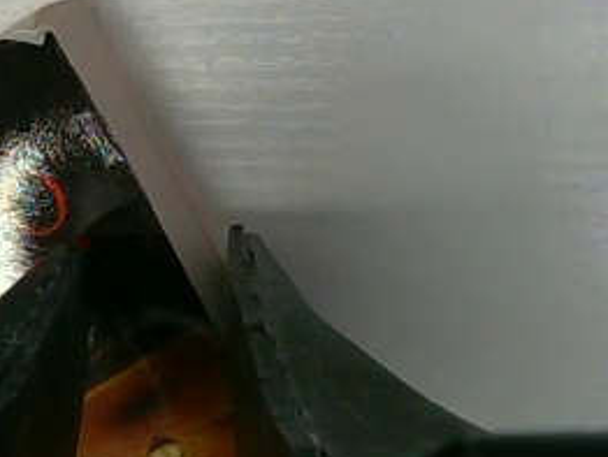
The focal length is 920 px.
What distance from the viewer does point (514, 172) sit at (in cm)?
13.5

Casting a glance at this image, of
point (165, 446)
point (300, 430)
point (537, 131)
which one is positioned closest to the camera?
point (300, 430)

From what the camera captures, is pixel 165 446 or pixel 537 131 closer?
pixel 537 131

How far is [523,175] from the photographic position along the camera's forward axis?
135 millimetres

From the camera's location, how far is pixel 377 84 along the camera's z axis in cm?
13.5

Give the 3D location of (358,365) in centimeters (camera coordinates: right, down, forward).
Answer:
(0.5, 1.3, 9.5)

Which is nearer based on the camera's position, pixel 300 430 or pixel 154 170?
pixel 300 430

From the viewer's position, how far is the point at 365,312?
0.486 ft

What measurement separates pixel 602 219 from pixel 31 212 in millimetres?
87

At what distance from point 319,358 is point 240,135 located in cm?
5.6

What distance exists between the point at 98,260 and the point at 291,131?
0.038m

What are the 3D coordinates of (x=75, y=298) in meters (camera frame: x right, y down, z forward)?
(-0.032, 0.010, 0.126)

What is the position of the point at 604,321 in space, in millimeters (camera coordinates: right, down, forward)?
(43, 13, 140)

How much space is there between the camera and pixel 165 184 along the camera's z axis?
0.146 meters

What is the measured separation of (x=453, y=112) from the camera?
134mm

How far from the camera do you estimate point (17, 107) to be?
0.143 meters

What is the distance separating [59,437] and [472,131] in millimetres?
70

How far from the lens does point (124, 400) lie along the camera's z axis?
15.4cm

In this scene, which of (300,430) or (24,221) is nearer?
(300,430)

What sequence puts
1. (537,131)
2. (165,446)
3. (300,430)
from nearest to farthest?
1. (300,430)
2. (537,131)
3. (165,446)

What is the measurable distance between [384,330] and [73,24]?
0.225ft

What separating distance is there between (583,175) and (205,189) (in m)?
0.056

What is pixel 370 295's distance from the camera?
0.147 meters
